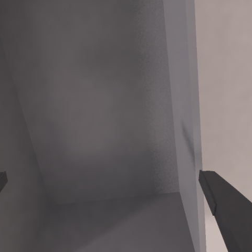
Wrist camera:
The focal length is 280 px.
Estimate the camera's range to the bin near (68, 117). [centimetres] approx. 21.6cm
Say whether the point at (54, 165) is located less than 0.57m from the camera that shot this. yes
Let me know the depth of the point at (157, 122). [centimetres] approx. 21.5cm
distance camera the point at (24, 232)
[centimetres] approx. 19.4cm
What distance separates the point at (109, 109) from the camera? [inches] approx. 8.4in
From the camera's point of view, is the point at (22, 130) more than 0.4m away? no
